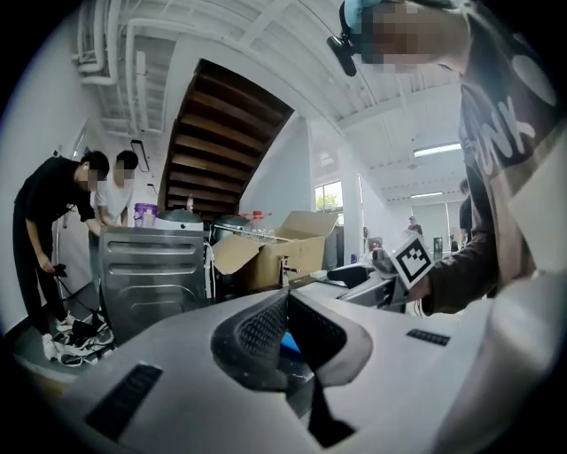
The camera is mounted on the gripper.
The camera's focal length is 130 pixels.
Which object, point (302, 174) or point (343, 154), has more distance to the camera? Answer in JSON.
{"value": "point (343, 154)"}
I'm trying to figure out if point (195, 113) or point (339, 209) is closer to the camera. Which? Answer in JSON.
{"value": "point (195, 113)"}
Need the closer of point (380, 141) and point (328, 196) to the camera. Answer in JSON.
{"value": "point (380, 141)"}
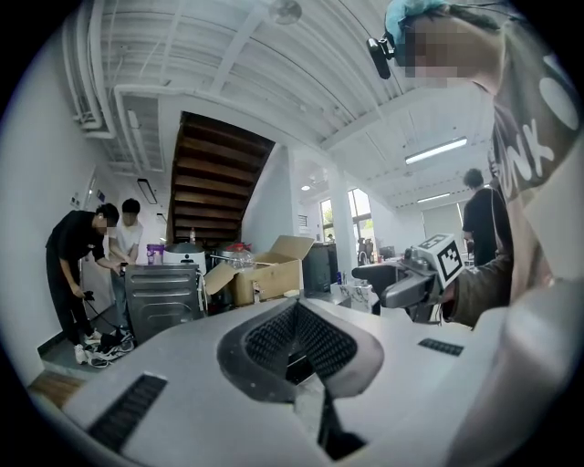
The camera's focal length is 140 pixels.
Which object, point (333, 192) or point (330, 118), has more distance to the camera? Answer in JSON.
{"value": "point (333, 192)"}
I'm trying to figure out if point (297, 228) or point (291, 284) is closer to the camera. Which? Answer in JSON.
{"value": "point (291, 284)"}
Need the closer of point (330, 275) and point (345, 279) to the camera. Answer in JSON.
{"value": "point (345, 279)"}
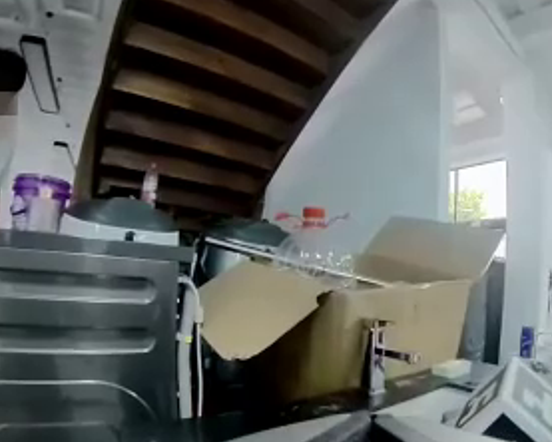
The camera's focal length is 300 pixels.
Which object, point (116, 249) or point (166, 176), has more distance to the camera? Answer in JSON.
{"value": "point (166, 176)"}
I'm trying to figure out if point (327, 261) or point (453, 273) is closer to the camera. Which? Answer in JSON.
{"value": "point (327, 261)"}
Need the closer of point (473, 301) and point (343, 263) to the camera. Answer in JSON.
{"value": "point (343, 263)"}
